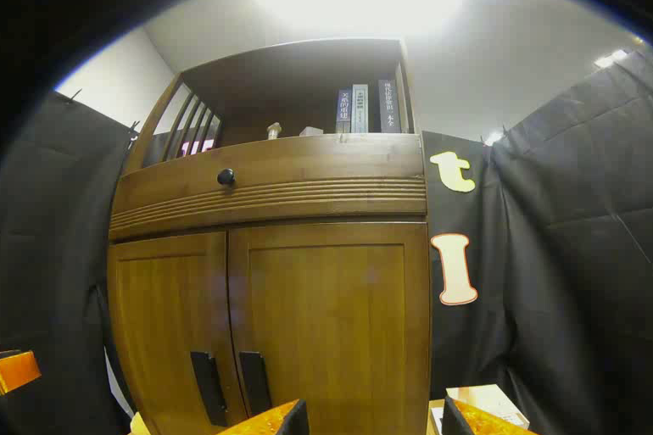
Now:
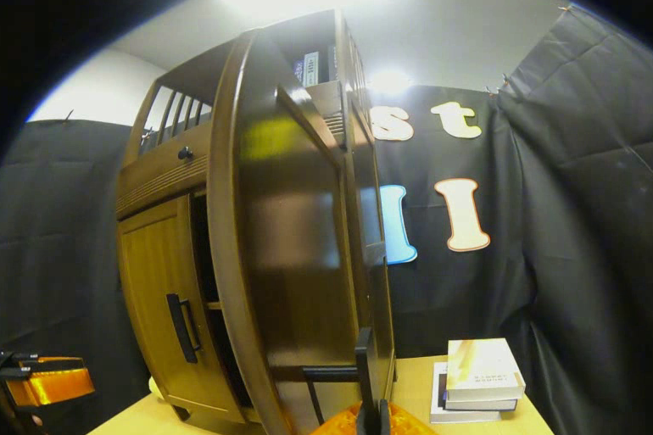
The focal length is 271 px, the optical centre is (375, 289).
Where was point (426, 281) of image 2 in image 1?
hidden
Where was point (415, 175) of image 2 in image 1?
hidden
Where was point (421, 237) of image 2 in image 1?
hidden
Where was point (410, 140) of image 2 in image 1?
hidden
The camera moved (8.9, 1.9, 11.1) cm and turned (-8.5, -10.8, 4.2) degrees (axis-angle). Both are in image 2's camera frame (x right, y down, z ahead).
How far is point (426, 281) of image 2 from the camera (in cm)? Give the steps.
In image 1: hidden, so can't triangulate
Estimated depth ≈ 71.3 cm
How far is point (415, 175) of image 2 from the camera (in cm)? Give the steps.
In image 1: hidden, so can't triangulate
Estimated depth ≈ 67.6 cm
